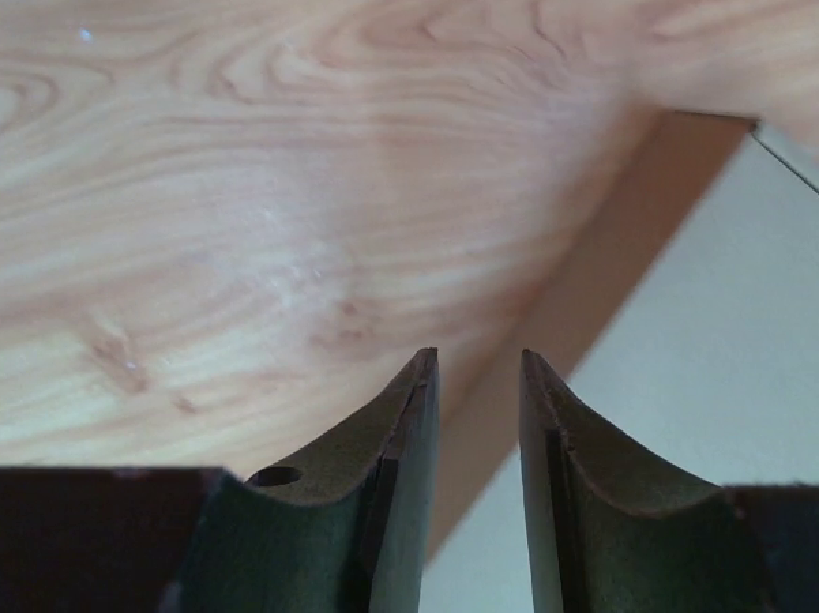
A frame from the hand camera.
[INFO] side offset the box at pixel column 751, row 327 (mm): right: 90
